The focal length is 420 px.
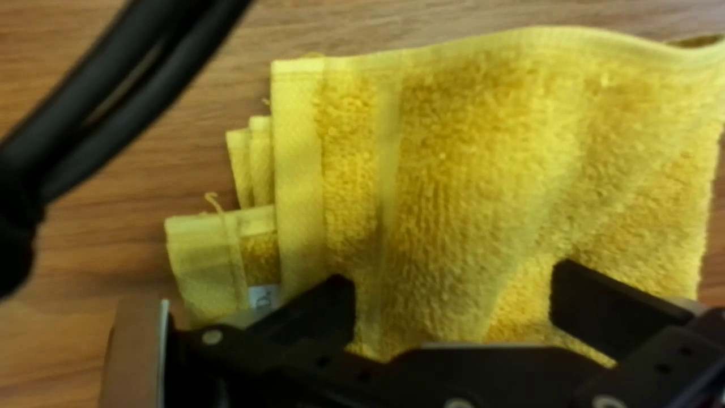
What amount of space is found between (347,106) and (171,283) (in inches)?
3.14

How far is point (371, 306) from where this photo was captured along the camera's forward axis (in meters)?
0.138

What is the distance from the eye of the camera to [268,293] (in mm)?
133

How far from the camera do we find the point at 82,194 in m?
0.122

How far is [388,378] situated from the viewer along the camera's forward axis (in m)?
0.077

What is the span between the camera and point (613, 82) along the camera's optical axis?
11.1 centimetres

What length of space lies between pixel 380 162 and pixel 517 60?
1.79 inches

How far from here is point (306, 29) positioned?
0.128 metres

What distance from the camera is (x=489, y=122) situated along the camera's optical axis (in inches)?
4.35

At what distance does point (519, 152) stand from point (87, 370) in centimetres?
14.9

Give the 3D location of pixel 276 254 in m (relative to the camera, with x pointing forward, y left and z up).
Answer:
(0.130, 0.028, -0.015)

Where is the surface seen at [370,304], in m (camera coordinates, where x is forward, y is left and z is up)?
(0.137, -0.002, -0.032)

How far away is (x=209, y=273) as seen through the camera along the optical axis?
12.8 cm

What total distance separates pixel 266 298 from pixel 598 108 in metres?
0.113

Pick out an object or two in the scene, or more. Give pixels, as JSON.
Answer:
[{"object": "towel", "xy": [453, 141]}]
